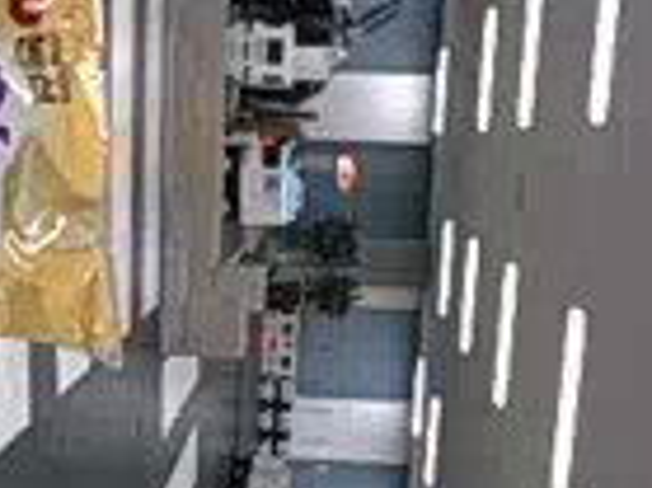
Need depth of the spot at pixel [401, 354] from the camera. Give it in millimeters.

I'd estimate 11840 millimeters.

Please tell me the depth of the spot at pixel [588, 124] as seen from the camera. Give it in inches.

Its depth is about 265.2 inches.

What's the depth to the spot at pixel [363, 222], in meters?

11.820 meters from the camera.

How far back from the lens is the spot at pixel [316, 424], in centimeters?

1192.9 centimeters or so.

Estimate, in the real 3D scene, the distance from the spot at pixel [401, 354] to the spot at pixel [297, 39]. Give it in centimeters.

Close to 398.3 centimeters.

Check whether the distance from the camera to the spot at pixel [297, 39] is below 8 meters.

no

